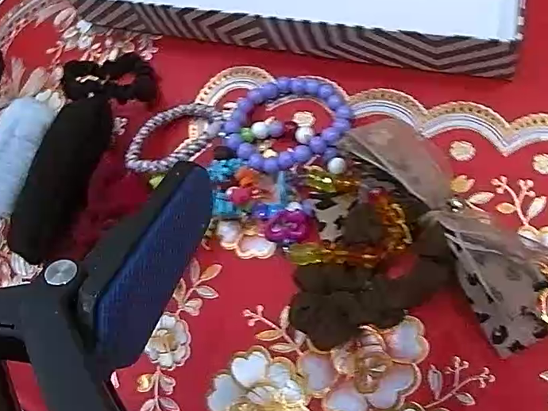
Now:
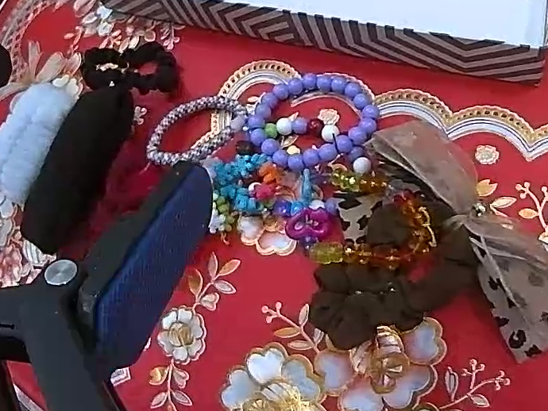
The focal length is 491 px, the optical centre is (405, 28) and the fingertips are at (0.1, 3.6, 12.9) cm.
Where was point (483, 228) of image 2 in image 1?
[458, 223]
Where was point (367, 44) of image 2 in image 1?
[339, 46]
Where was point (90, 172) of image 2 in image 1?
[71, 183]
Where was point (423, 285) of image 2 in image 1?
[400, 283]
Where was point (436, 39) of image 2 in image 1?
[407, 37]
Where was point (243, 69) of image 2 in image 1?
[219, 76]
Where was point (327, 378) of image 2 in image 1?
[310, 379]
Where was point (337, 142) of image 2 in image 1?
[311, 143]
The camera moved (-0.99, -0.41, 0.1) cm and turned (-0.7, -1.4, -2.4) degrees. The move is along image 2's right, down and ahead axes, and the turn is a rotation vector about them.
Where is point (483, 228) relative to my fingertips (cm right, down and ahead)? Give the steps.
Match in image 1: (458, 223)
Lens distortion: too large to triangulate
Depth by eye ≈ 19.8 cm
Right of the camera ≈ 3.4 cm
Down from the camera ≈ 8.7 cm
Offset = (right, down, depth) - fingertips = (3.4, 8.7, 19.8) - (0.1, 3.6, 12.9) = (3.3, 5.1, 6.9) cm
Between the fingers? no
